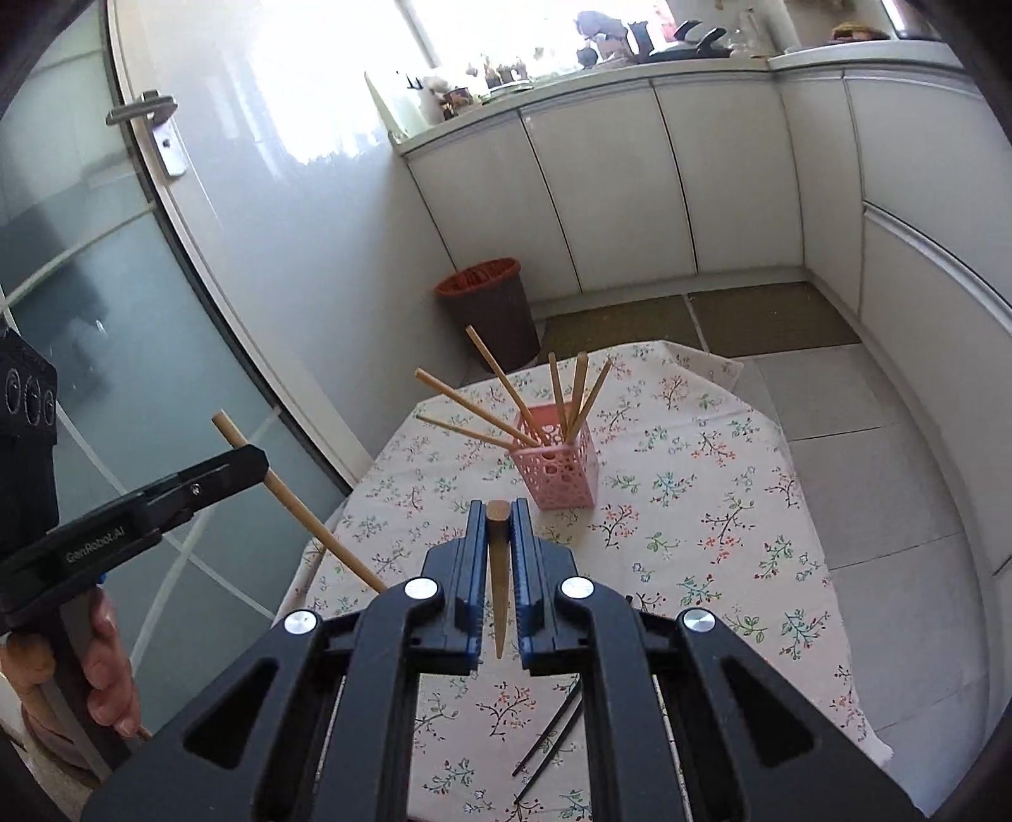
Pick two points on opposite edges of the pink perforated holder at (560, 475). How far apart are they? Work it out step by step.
True size ~ 11.8 cm
Edges: (551, 404), (557, 508)
Size in pixels = sqrt((557 - 551)**2 + (508 - 404)**2) = 104 px
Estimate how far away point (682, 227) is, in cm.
100.4
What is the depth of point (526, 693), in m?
0.29
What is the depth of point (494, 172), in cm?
102.9
